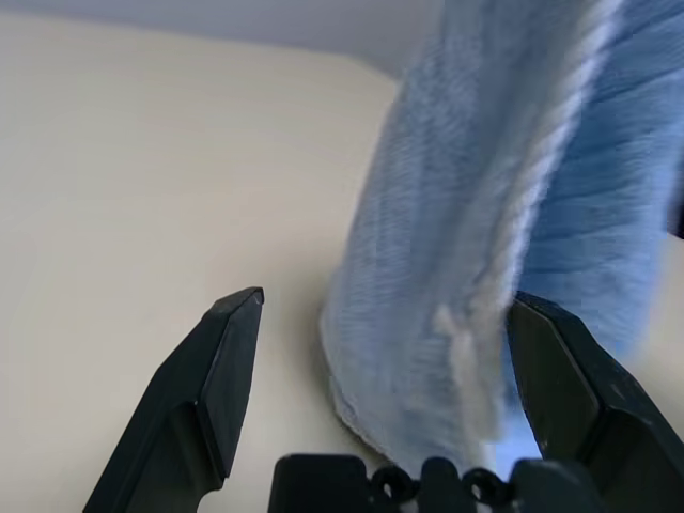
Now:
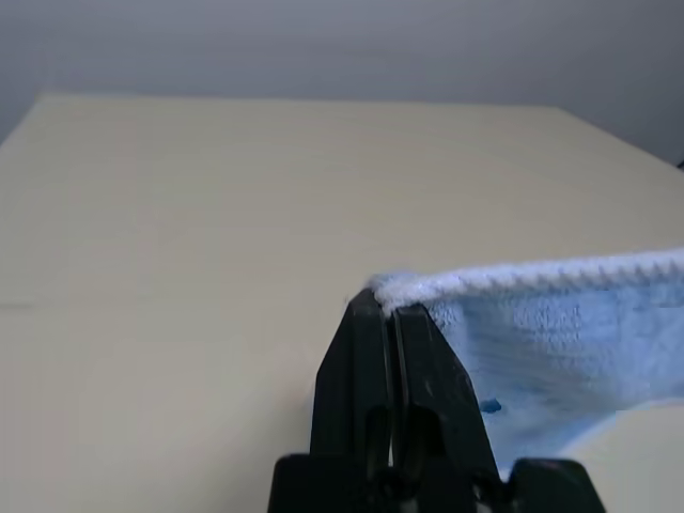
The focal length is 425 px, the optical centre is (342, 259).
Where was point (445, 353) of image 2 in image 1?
on the gripper
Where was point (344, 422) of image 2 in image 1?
on the gripper
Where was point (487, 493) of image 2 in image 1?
on the gripper
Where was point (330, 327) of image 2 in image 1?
out of view
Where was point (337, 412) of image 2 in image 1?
on the gripper
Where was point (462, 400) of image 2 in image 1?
on the gripper
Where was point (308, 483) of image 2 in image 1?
on the gripper
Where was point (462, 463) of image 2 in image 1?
on the gripper
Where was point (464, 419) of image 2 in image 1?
on the gripper
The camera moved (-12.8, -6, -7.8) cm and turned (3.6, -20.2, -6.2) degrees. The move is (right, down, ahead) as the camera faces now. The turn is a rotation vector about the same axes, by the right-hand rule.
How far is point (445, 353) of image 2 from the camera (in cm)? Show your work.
Match in image 1: it moves with the camera, so can't triangulate
Depth by eye: about 9.0 cm
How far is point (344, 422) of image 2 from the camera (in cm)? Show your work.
Match in image 1: it moves with the camera, so can't triangulate
Depth by eye: about 7.5 cm
